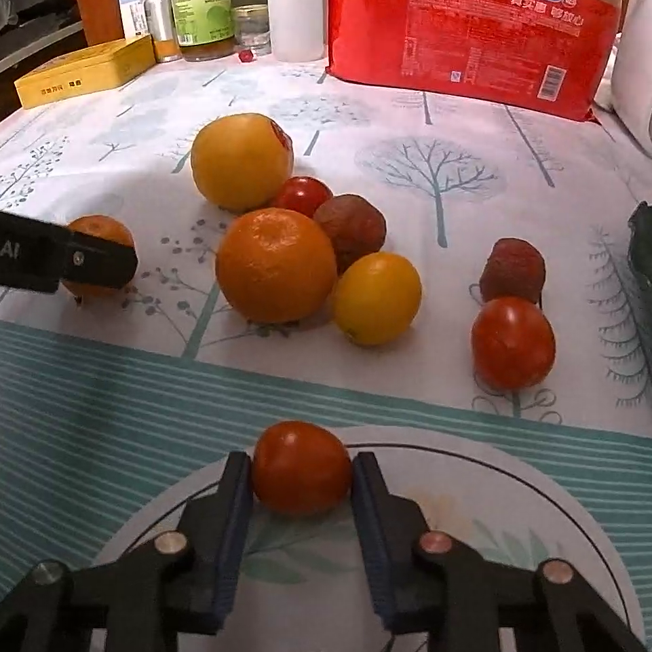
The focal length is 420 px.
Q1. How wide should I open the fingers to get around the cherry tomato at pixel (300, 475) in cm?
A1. 2.8 cm

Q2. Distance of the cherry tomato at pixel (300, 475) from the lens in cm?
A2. 10.8 cm

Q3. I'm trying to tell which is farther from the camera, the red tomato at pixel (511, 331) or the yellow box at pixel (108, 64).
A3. the yellow box

